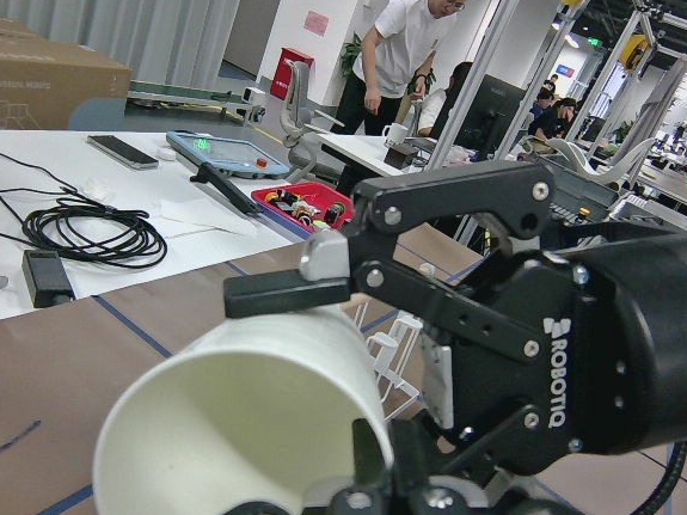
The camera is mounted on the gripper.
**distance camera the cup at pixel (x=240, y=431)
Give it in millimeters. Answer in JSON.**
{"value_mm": 205}

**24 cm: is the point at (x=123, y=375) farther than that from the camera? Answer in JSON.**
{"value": true}

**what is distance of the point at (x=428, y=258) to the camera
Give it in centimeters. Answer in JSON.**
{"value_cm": 124.4}

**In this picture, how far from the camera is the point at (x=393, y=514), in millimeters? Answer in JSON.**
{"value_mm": 129}

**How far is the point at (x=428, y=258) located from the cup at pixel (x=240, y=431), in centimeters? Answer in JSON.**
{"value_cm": 106.6}

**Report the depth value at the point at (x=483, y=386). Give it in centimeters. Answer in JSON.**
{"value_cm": 18.7}

